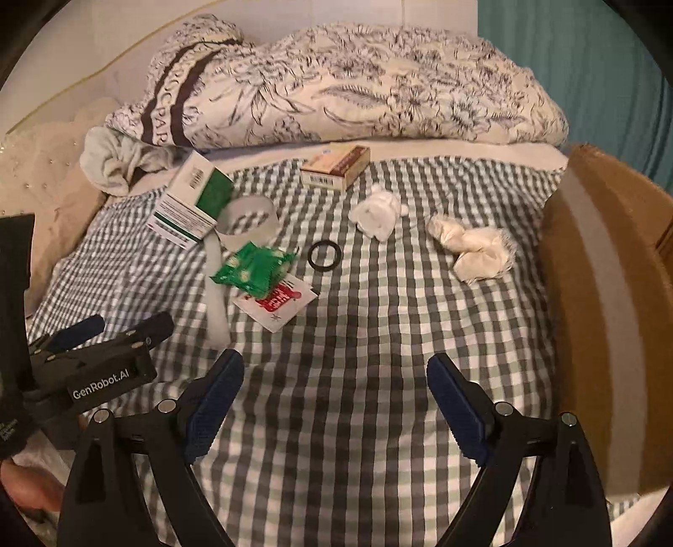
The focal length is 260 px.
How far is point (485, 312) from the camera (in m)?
0.204
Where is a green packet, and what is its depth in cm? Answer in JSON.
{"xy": [252, 269], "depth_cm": 24.0}
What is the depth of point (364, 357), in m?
0.200
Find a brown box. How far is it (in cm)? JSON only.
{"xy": [336, 166], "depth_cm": 33.9}
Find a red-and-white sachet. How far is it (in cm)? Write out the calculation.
Location: (275, 305)
Edge pixels: (252, 318), (298, 278)
Apparent size = sqrt((298 - 252)**2 + (318 - 278)**2) = 61 px
Real size ~ 6.0 cm
Depth = focal length * real size / apparent size = 260 * 6.0 / 61 = 25.6 cm
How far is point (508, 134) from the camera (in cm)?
40.2
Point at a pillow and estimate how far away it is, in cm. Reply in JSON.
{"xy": [336, 84], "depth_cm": 36.1}
